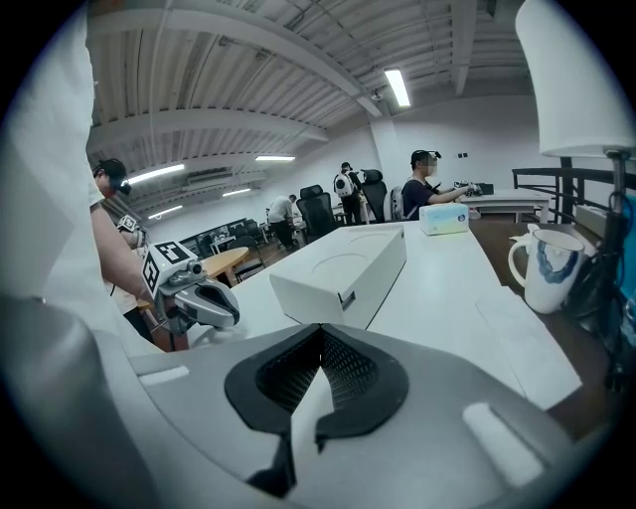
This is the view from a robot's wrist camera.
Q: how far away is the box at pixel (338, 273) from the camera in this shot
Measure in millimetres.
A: I'd say 180 mm.
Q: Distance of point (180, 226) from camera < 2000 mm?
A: No.
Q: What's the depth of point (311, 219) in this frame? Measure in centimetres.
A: 232.3 cm or so.
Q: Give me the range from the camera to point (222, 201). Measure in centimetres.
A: The camera is 502.7 cm from point (222, 201).
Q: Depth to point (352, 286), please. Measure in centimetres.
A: It's roughly 15.4 cm from the lens.
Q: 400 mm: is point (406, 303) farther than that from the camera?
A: No.
